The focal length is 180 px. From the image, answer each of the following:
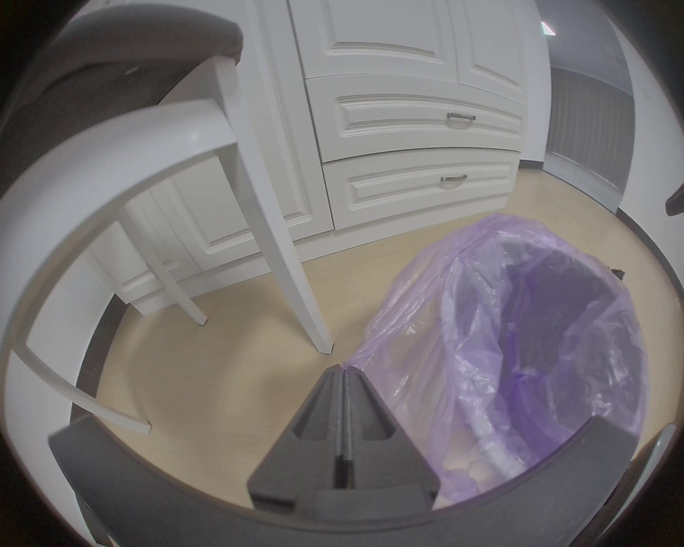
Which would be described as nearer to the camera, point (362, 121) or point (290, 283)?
point (290, 283)

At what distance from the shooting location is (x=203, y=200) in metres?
0.348

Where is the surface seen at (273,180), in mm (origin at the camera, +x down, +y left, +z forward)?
(-212, 152, 374)

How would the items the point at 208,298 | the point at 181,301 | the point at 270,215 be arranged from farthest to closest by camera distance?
the point at 208,298 > the point at 181,301 > the point at 270,215

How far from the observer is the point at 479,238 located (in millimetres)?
126

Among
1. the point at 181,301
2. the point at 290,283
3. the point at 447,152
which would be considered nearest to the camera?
the point at 290,283

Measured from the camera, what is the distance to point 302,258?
0.550 metres

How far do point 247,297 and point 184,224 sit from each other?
0.257m

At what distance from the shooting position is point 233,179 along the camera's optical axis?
12.5cm

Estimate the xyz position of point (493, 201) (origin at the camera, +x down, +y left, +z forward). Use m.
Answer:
(-0.306, -0.642, 0.605)

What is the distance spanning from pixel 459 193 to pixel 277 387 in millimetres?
750

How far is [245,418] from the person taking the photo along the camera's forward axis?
263 millimetres

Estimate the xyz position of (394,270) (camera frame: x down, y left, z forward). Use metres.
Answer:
(-0.011, -0.142, 0.482)

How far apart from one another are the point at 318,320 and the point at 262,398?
0.200m

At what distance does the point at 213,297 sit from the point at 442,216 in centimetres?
81.2

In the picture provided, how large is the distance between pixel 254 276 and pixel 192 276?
0.199 meters

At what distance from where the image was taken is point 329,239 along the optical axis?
531 millimetres

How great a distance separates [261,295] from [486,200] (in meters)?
0.886

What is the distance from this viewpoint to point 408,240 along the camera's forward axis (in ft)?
1.854

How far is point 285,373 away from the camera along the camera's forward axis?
1.063 ft

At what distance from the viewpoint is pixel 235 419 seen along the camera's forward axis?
26.2 cm

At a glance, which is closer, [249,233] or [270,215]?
[270,215]

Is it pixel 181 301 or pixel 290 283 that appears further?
pixel 181 301
